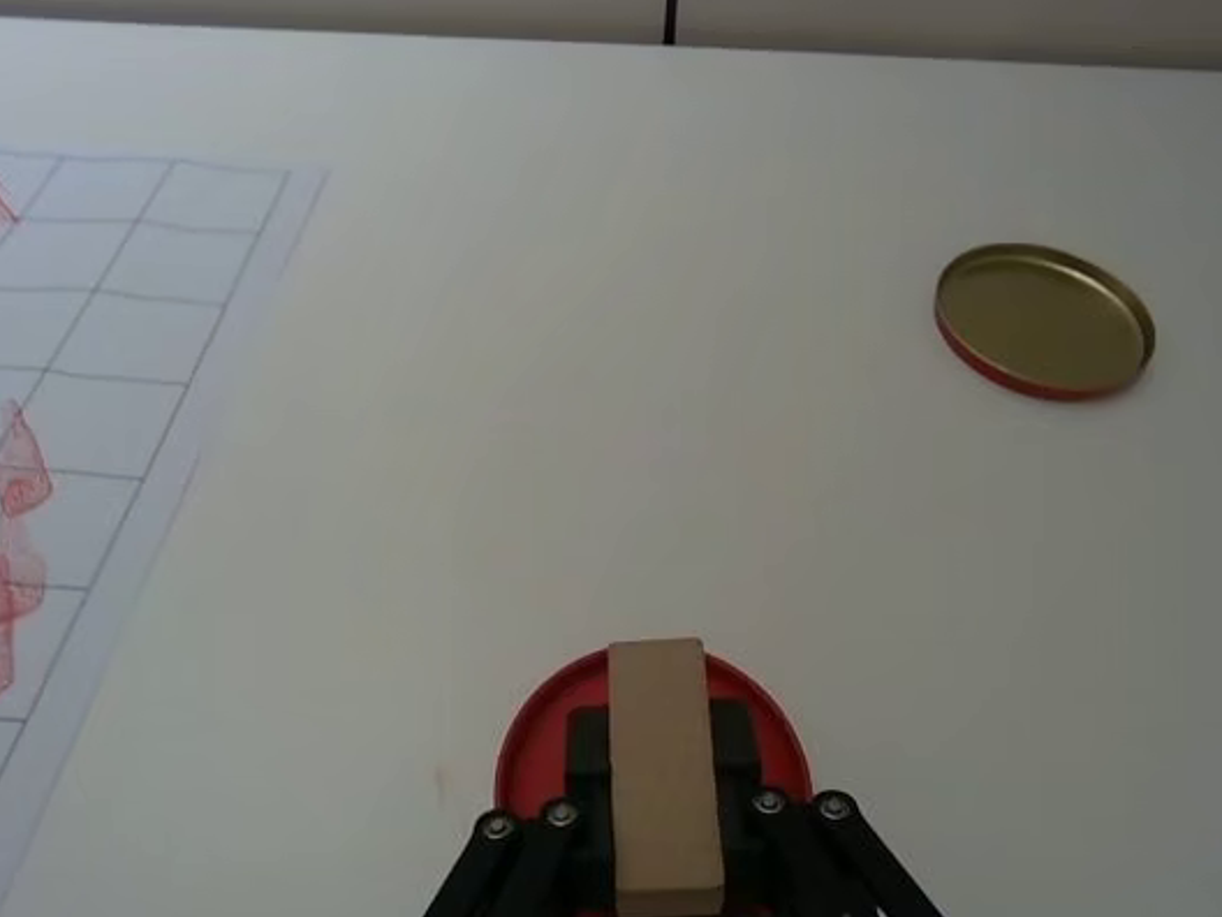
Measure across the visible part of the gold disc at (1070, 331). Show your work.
Real span ≈ 7.0 cm
Edges: (938, 287), (1150, 358)
Span in pixels = sqrt((1150 - 938)^2 + (358 - 287)^2) = 224 px
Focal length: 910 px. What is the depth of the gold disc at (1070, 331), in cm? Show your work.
Distance = focal length * real span / span in pixels = 910 * 7.0 / 224 = 28.4 cm
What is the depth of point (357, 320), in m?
0.28
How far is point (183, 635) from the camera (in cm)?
22.4
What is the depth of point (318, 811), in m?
0.21
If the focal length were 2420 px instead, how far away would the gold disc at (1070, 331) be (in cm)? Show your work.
Distance = focal length * real span / span in pixels = 2420 * 7.0 / 224 = 75.6 cm
